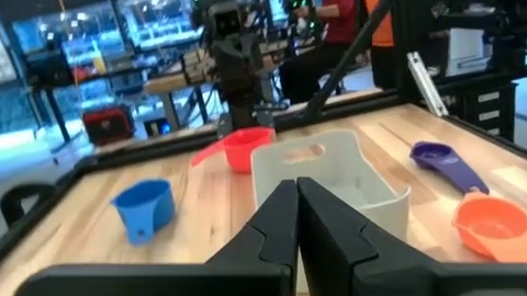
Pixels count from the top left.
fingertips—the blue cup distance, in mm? Approximately 396 millimeters
